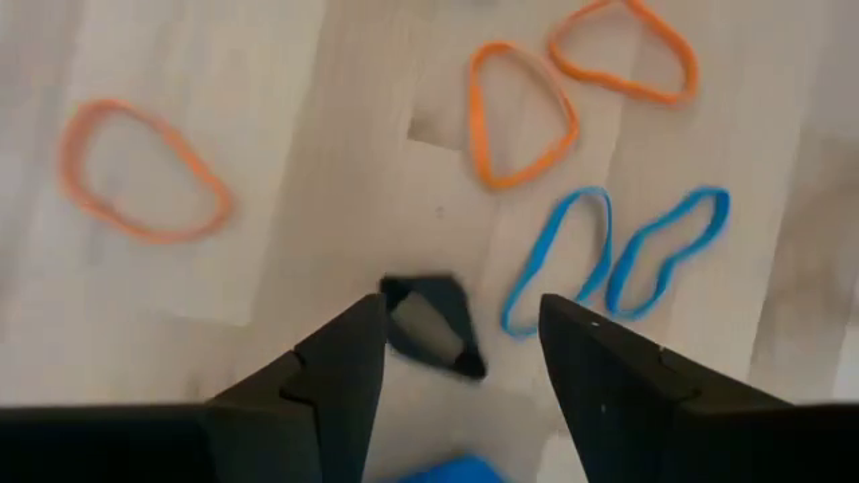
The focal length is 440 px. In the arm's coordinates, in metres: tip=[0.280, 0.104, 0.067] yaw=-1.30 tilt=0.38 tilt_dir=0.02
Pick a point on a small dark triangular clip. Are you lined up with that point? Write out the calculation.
Small dark triangular clip: at (430, 326)
Where the gripper would land: (433, 283)
Error right in the image ≈ -0.002 m
Error up in the image ≈ -0.019 m
Image right, in the arm's axes = (cos(yaw), sin(yaw)) = (cos(-1.30), sin(-1.30)) = (0.267, -0.964)
Image up, in the arm's axes = (-sin(yaw), cos(yaw)) = (0.964, 0.267)
Move = error right × image right + error up × image up = -0.002 × (0.267, -0.964) + (-0.019) × (0.964, 0.267) = (-0.019, -0.003) m
New position = tip + move = (0.280, 0.104) + (-0.019, -0.003) = (0.261, 0.101) m
Distance to move = √((-0.019)² + (-0.003)²) = 0.019 m
Lined up (within 0.02 m)? 0.019 < 0.02, so yes
